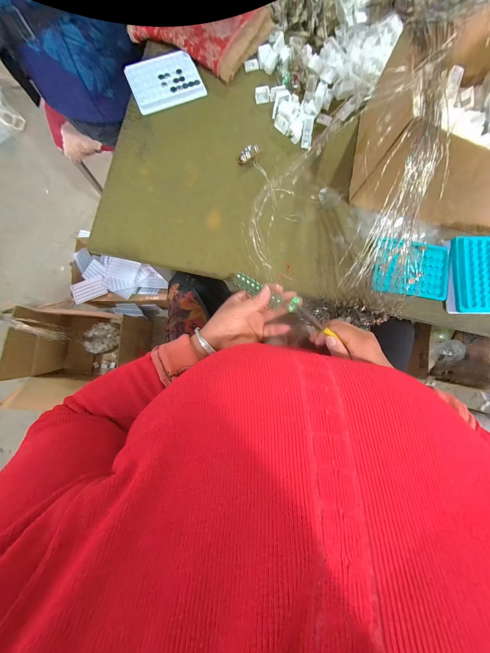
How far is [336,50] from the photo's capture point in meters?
0.409

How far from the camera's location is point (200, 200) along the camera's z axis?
1.270 ft

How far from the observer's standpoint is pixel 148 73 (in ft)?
1.322

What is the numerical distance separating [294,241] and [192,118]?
30.7 centimetres

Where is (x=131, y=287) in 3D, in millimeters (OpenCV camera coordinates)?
(-495, -169, 935)

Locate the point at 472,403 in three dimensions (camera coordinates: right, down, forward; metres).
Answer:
(1.176, 0.400, 1.107)

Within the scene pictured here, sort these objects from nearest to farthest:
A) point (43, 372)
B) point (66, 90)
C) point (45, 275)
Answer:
point (66, 90), point (43, 372), point (45, 275)

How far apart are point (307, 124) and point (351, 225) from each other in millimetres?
206

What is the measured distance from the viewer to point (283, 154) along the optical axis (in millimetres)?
407

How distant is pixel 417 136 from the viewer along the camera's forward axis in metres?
0.249

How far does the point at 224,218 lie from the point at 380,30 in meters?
0.474

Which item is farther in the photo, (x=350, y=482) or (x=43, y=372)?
(x=43, y=372)

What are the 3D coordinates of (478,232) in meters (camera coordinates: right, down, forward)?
(0.430, -0.174, 0.394)

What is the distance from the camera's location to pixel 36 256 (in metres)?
1.102

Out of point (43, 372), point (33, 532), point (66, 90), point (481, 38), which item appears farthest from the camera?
point (43, 372)

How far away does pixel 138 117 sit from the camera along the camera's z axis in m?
0.405

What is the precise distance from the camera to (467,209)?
34.1 centimetres

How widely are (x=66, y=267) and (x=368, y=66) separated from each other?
1.399 metres

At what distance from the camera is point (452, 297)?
1.224ft

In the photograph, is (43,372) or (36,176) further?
(36,176)

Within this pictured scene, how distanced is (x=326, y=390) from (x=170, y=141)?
19.73 inches

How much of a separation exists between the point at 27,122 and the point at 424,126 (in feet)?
6.453

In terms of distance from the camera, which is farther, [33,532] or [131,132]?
[131,132]
